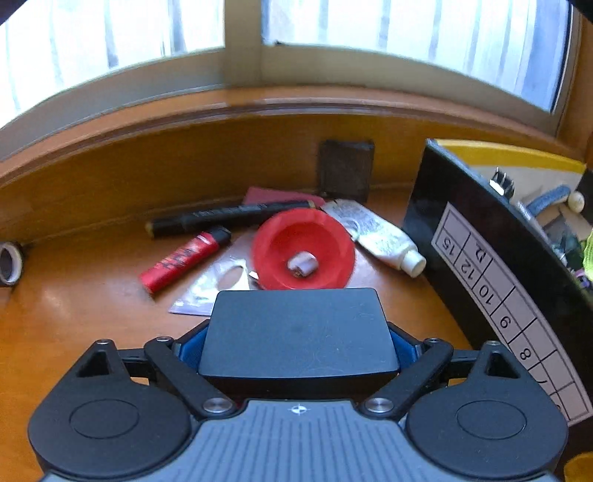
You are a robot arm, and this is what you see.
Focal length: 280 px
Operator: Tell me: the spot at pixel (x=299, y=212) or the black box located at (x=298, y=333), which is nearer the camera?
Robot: the black box located at (x=298, y=333)
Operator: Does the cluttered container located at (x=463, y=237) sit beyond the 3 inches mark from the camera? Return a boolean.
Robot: true
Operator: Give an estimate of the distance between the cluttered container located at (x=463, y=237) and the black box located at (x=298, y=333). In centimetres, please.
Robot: 13.1 centimetres
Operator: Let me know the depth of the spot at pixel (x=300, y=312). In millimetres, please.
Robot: 118 millimetres
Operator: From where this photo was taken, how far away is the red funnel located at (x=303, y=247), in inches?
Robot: 8.1 inches
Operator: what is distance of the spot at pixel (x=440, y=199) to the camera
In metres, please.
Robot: 0.177 metres
